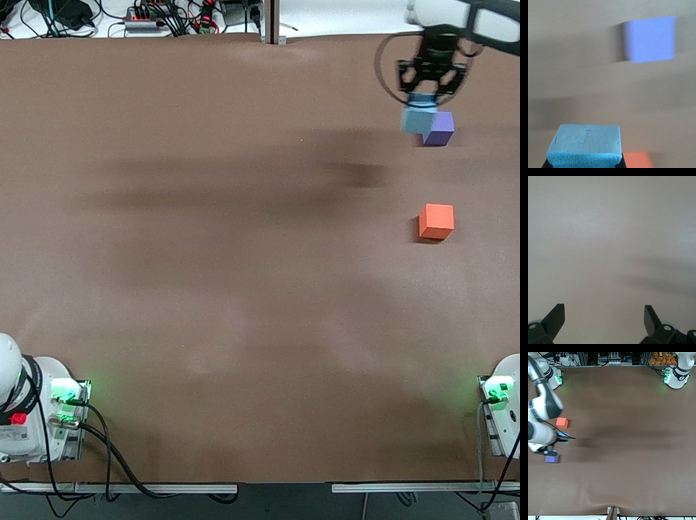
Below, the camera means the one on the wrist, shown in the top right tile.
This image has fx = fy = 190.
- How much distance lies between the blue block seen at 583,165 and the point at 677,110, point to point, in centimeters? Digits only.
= 28.8
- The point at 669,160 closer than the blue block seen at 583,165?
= No
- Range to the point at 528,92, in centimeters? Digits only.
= 33.4
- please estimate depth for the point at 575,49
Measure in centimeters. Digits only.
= 32.0
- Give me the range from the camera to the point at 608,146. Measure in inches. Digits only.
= 5.5
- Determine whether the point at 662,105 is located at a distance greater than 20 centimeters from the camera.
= Yes
